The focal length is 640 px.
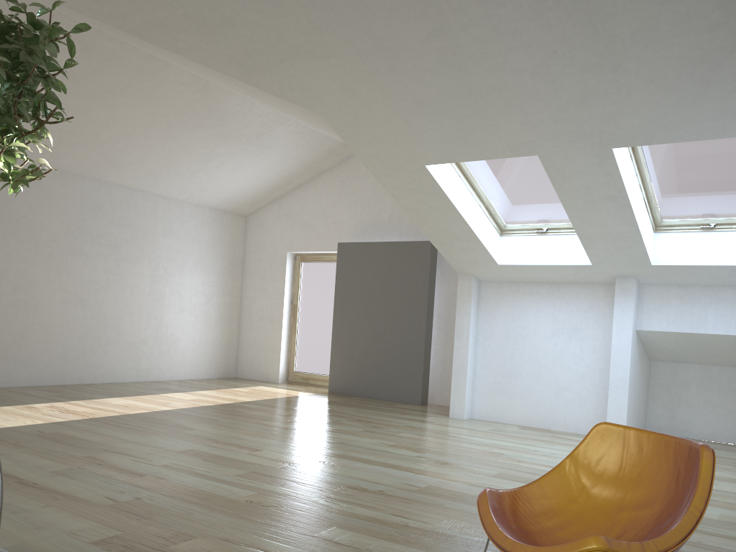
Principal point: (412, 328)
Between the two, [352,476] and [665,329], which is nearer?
[352,476]

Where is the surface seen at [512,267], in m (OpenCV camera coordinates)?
(1.12, -0.69, 7.09)

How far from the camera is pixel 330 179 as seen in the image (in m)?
10.0

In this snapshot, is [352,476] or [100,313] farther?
[100,313]

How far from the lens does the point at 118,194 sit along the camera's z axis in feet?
29.2

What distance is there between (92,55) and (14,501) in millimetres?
4895

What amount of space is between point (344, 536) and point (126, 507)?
1.19 meters

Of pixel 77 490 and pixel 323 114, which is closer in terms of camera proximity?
pixel 77 490

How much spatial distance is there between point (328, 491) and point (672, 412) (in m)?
4.84

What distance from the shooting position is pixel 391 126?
526 centimetres

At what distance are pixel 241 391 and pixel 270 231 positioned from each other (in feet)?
9.92

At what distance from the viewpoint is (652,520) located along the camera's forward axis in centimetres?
216

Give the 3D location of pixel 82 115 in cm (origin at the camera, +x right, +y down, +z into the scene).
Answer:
(-375, -243, 725)

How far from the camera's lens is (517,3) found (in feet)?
12.5

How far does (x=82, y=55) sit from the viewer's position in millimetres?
6363

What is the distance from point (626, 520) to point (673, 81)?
3022 mm

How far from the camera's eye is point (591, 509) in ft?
7.68

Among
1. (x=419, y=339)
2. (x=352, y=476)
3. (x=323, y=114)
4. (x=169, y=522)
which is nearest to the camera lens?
(x=169, y=522)

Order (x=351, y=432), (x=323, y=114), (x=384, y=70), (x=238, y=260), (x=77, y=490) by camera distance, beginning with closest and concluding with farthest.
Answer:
(x=77, y=490) → (x=384, y=70) → (x=323, y=114) → (x=351, y=432) → (x=238, y=260)

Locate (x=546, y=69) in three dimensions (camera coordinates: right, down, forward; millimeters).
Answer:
(892, -1722, 4233)

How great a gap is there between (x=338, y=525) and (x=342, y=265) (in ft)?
21.3

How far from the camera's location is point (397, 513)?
11.6ft

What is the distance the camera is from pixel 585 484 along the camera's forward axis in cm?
241
